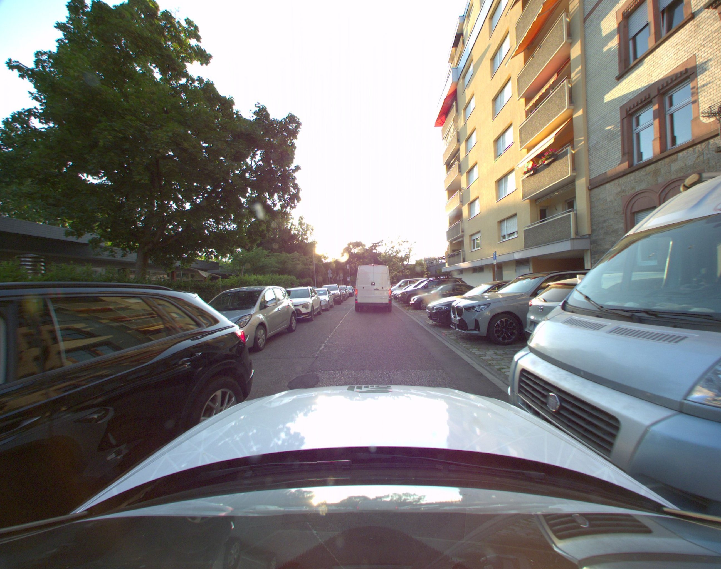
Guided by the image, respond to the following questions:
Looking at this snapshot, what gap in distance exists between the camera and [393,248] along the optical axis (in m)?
64.2

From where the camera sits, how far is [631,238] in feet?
8.57

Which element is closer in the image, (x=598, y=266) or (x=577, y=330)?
(x=577, y=330)

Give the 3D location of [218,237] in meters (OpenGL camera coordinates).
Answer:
(-7.72, 2.38, -14.18)

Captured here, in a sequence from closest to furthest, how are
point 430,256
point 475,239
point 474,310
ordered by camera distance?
1. point 474,310
2. point 475,239
3. point 430,256

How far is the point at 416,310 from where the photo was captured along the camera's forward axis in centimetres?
1554

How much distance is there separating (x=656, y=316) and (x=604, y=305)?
0.49 metres

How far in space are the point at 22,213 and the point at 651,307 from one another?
6642cm

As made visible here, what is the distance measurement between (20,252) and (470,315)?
715 inches

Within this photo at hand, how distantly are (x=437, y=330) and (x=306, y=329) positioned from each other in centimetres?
444

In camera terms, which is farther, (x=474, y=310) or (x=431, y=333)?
(x=431, y=333)

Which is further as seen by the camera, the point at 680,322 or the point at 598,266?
the point at 598,266

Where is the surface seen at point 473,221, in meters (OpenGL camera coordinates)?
(9.00, 5.06, -22.51)

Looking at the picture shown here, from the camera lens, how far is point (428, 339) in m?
7.39

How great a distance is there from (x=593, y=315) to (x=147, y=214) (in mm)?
10222

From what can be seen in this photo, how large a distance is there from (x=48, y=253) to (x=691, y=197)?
19.2 metres

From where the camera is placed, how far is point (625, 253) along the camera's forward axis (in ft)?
8.33

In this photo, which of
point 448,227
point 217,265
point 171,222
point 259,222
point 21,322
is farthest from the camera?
point 448,227

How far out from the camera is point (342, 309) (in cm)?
1711

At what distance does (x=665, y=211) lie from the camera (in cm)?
243

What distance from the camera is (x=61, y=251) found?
12287mm

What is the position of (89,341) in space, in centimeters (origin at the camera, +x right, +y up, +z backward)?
(-244, -51, -238)

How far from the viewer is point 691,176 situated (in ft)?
8.83
